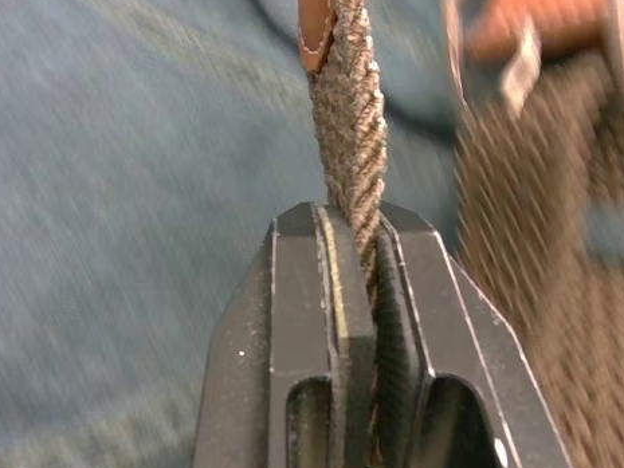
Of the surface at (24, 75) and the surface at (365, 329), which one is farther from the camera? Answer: The surface at (24, 75).
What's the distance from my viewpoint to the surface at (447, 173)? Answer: 15.6 centimetres.
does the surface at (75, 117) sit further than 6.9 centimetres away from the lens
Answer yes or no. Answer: Yes.
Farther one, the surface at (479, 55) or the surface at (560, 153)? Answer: The surface at (479, 55).
